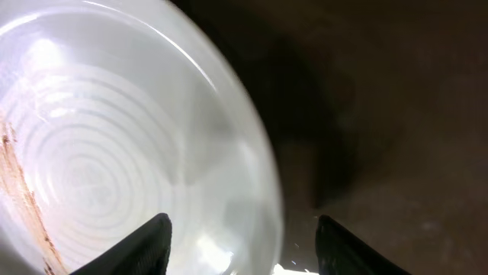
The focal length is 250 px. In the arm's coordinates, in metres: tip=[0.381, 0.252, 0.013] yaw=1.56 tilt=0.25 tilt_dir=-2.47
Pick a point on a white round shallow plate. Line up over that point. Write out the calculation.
White round shallow plate: pixel (141, 144)
Where the gripper would land: (246, 208)
Gap right in the image: about -0.048 m
Gap up in the image: about 0.026 m
Image right, in the arm's axes = (cos(yaw), sin(yaw)) = (cos(1.56), sin(1.56)) = (0.011, 1.000)
Image up, in the arm's axes = (-sin(yaw), cos(yaw)) = (-1.000, 0.011)
Move = gap right * image right + gap up * image up = -0.048 * (0.011, 1.000) + 0.026 * (-1.000, 0.011) = (-0.027, -0.048) m
New position = tip + move = (0.381, 0.252) + (-0.027, -0.048) = (0.354, 0.204) m
Distance to move = sqrt((-0.027)^2 + (-0.048)^2) = 0.055 m
Lined up before the move (within 0.02 m)? 0.055 >= 0.02, so no
